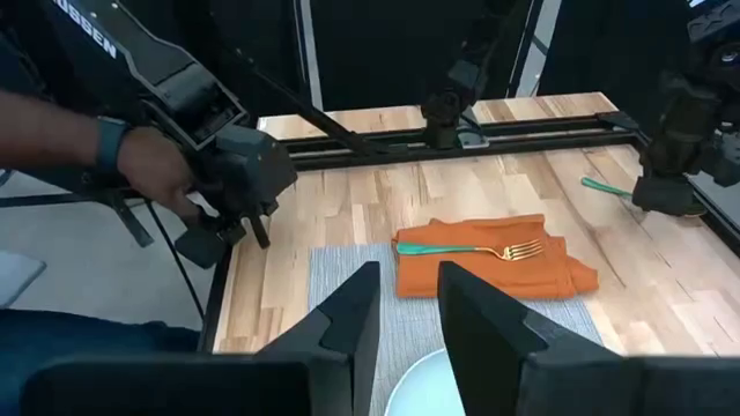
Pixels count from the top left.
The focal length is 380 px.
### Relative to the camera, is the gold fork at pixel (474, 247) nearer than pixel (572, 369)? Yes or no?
No.

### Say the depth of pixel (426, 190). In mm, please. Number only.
643

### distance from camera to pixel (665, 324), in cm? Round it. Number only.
46

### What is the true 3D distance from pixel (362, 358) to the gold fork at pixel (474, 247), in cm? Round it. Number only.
49

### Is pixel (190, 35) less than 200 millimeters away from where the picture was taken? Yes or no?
No.

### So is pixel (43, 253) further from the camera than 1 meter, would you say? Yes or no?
Yes.

